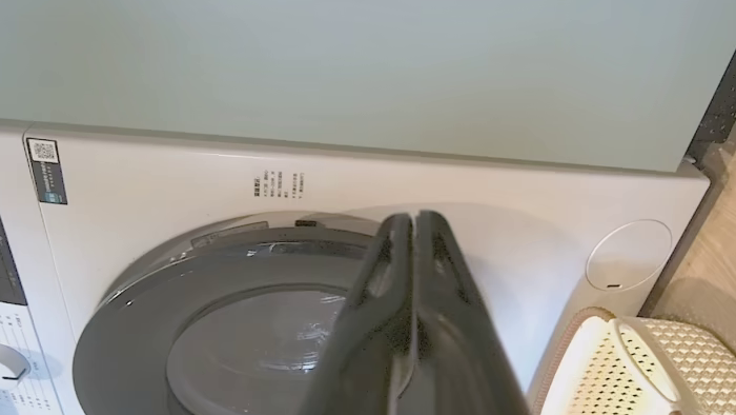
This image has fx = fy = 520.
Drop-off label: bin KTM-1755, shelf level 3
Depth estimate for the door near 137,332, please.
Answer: 582 mm
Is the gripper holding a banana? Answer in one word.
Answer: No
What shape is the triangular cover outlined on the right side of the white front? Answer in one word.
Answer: Round
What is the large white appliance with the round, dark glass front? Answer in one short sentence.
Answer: It is a front-loading washing machine or dryer.
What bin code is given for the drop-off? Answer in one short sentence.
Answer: The bin code is KTM-1755.
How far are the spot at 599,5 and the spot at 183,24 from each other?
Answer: 350 mm
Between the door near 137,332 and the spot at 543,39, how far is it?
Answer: 510 mm
